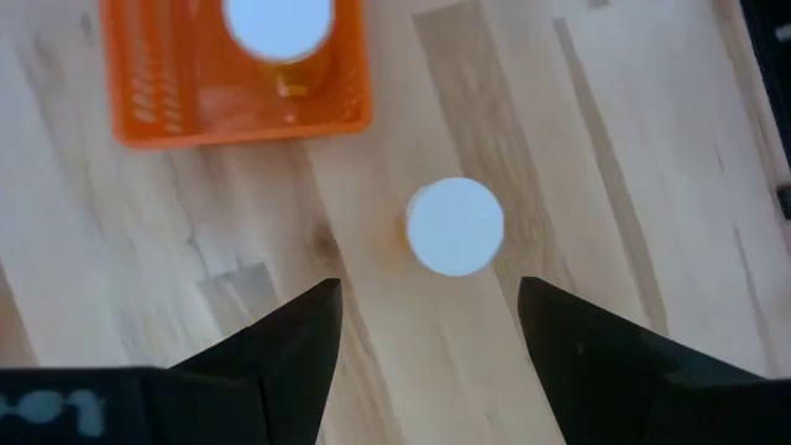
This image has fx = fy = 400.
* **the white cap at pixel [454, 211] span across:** 4.5 centimetres
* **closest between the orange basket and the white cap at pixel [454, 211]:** The white cap
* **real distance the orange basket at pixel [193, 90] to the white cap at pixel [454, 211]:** 16.6 centimetres
